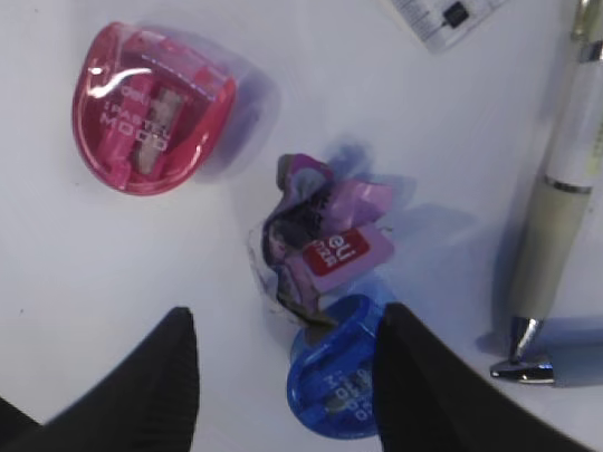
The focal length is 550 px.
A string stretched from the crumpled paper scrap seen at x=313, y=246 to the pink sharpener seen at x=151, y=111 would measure 5.3 cm.
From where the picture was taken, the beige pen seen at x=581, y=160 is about 14.1 cm away.
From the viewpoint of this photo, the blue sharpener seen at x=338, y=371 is 15.8 cm away.
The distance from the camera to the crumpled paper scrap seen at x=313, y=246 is 13.6 cm.
